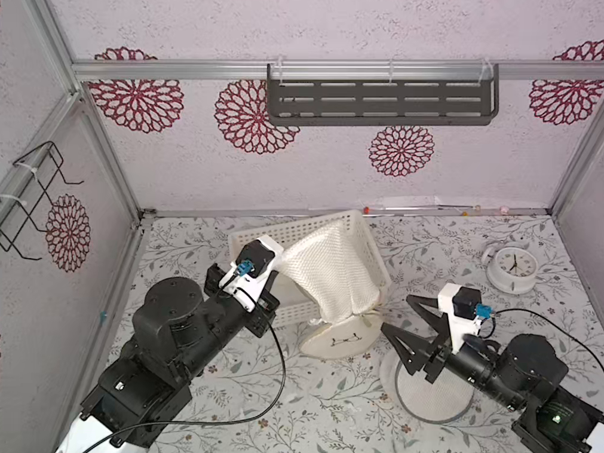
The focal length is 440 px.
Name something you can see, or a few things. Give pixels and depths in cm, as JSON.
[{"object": "white round alarm clock", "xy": [512, 269], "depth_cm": 106.1}]
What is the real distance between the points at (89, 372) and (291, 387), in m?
0.45
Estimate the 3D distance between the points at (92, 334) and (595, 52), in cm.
129.3
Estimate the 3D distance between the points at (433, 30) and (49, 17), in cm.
75.2
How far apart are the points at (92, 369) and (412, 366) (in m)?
0.72
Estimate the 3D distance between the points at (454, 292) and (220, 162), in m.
0.79
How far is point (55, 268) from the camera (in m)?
0.93
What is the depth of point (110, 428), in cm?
43.7
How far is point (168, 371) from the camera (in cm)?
46.8
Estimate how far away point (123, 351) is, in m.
0.49
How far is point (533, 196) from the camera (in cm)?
125.4
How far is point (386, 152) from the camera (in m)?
1.16
